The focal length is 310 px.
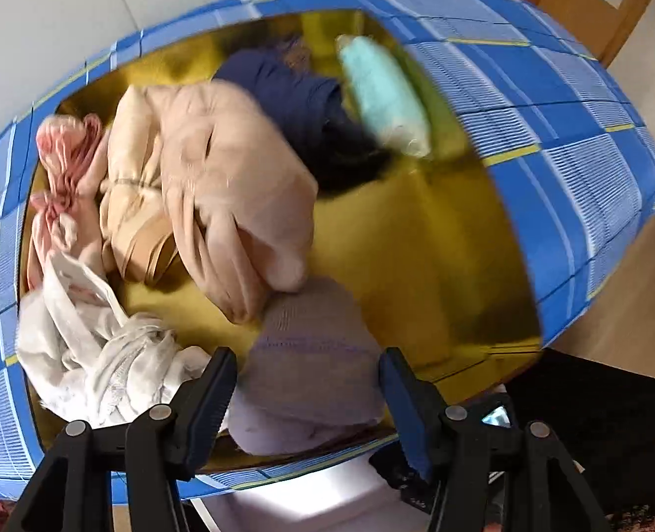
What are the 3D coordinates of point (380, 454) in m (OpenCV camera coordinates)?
(0.074, 0.247, 0.345)

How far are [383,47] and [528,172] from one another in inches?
6.38

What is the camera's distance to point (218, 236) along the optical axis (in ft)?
0.42

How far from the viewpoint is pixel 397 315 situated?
186 mm

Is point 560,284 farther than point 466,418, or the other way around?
point 560,284

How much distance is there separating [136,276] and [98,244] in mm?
42

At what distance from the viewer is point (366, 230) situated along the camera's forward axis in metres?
0.20

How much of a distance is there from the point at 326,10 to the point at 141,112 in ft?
0.57

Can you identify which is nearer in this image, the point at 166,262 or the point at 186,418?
the point at 186,418

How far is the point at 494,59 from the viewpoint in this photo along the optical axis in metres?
0.26

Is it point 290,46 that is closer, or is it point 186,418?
point 186,418

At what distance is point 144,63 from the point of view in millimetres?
182

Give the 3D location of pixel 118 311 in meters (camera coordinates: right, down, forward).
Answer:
(-0.111, 0.024, 0.134)

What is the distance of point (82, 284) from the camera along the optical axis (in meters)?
0.13

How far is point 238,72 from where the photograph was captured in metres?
0.19

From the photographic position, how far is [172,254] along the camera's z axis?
168 mm

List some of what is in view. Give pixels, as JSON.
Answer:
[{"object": "plaid bin", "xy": [561, 123]}, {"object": "lavender sock", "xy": [309, 372]}]

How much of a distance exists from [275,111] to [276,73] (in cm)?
3.9
